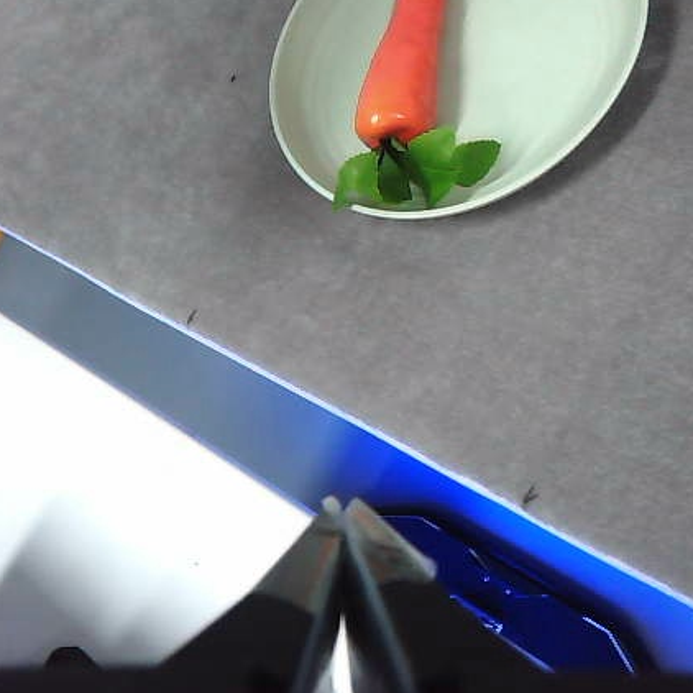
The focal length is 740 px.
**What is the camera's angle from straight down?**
29 deg

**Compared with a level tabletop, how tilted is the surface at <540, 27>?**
3 deg

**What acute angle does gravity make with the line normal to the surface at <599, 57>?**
35 deg

